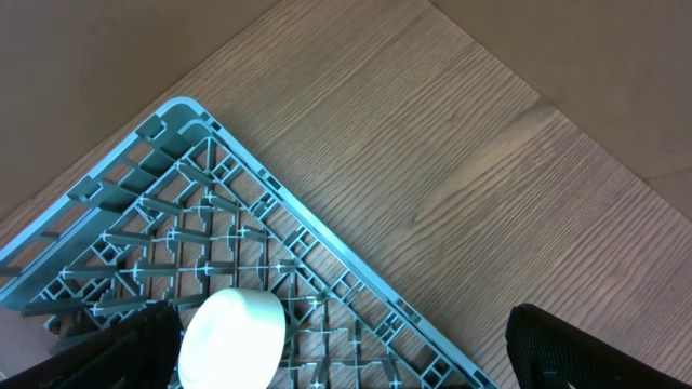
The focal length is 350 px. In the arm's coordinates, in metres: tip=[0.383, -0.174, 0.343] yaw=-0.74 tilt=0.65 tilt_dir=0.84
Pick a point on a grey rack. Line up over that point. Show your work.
Grey rack: at (128, 246)
Where the gripper would land: (346, 282)
Error right in the picture: about -0.277 m
Error up in the picture: about 0.042 m
Picture right, in the arm's axes = (cos(yaw), sin(yaw)) = (cos(-0.74), sin(-0.74)) = (0.738, -0.674)
Picture up, in the arm's axes = (-sin(yaw), cos(yaw)) = (0.674, 0.738)
Move = error right * picture right + error up * picture up = -0.277 * (0.738, -0.674) + 0.042 * (0.674, 0.738) = (-0.176, 0.218) m
Target = tip + move = (0.383, -0.174) + (-0.176, 0.218) = (0.207, 0.044) m
Length of the move = sqrt((-0.176)^2 + 0.218^2) = 0.280 m
Lined up to begin with (within 0.02 m)? 0.280 >= 0.02, so no
